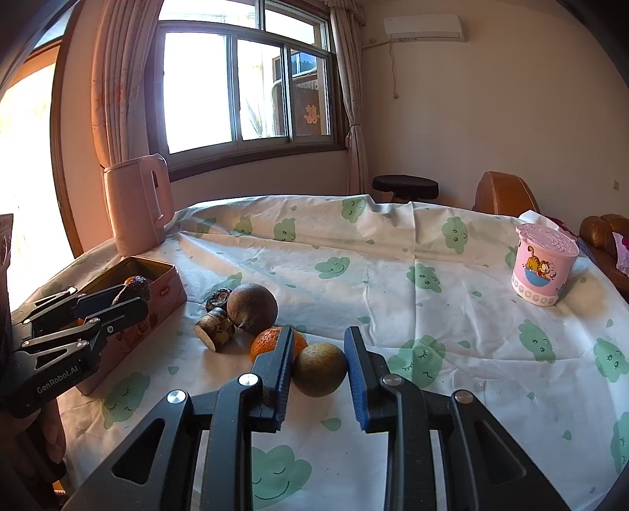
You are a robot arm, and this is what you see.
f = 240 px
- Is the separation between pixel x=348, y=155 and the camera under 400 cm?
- Yep.
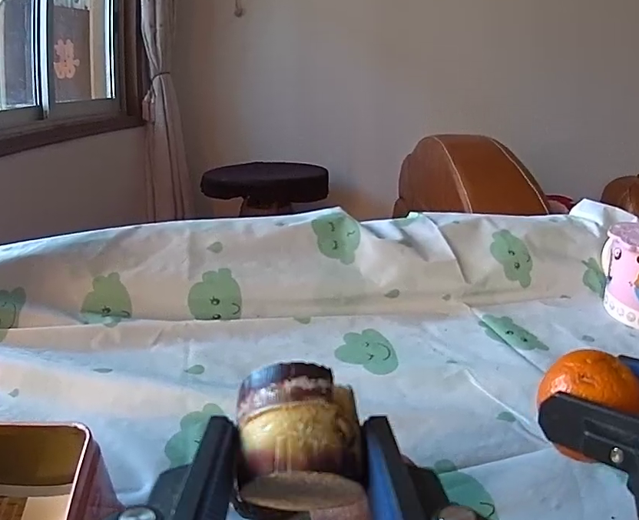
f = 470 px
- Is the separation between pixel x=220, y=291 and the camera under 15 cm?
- Nope.
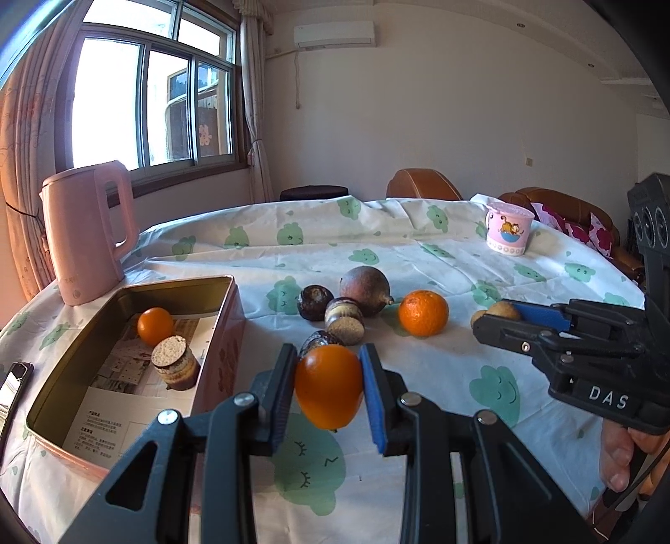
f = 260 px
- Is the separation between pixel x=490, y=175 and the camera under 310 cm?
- Yep.
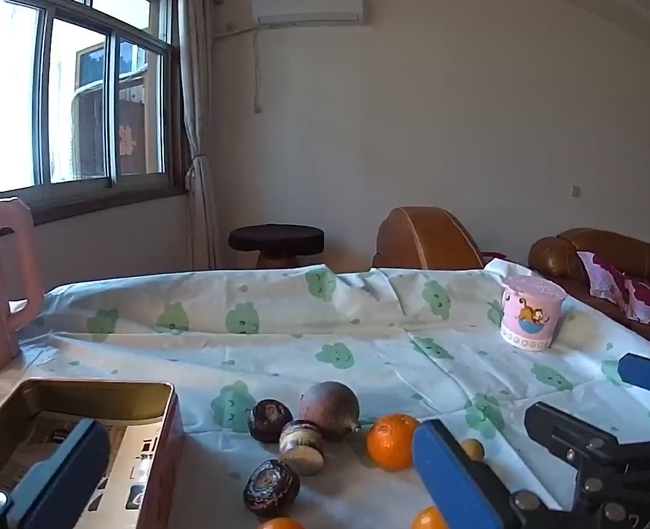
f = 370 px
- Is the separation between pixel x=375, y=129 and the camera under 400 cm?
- Yep.
